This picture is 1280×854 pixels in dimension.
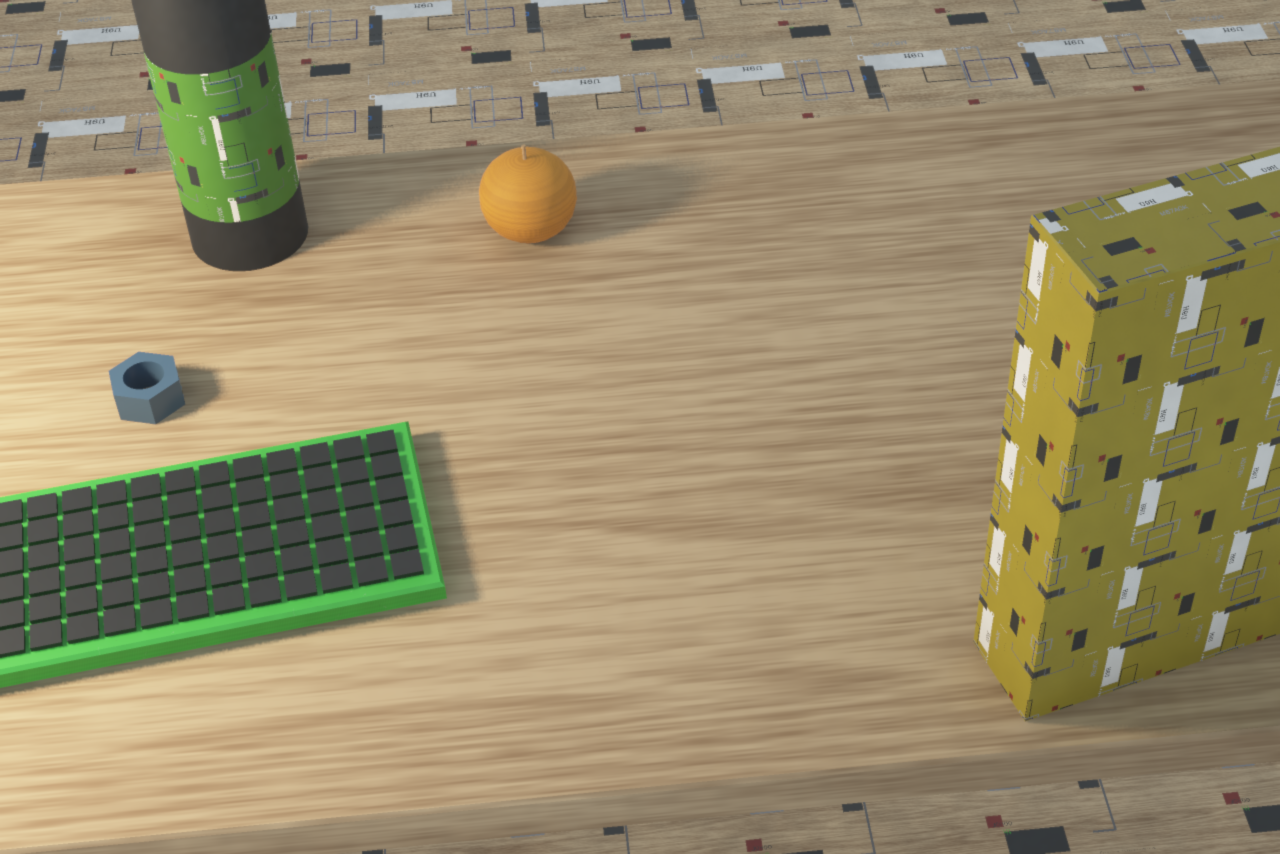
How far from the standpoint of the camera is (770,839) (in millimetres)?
1717

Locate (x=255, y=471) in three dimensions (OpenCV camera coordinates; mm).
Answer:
(-216, 25, 1104)

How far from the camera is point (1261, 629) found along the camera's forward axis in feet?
3.309

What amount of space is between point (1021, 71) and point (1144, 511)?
5.656 ft

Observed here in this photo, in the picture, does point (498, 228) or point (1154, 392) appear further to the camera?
point (498, 228)

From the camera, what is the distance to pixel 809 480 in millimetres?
1109

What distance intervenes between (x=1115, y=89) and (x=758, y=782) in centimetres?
173.1

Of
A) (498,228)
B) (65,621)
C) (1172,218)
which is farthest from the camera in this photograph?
(498,228)

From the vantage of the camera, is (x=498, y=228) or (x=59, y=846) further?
(x=498, y=228)

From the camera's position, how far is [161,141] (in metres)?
2.482

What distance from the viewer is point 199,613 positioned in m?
1.031

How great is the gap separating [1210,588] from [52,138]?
189.4cm

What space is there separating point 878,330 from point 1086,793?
71.0 centimetres

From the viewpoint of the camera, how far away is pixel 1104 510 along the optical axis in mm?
888

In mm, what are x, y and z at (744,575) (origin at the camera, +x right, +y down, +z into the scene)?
(56, 80, 1060)

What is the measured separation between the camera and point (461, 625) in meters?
1.041

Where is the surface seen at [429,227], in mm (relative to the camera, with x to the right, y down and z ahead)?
(-137, -130, 1282)

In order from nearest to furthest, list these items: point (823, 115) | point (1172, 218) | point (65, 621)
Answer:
point (1172, 218) < point (65, 621) < point (823, 115)

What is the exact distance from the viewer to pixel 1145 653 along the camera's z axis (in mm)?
983

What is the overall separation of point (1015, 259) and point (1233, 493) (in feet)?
1.160

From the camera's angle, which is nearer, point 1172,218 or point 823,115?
point 1172,218

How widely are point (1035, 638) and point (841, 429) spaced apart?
230mm

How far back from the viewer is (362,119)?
2502mm
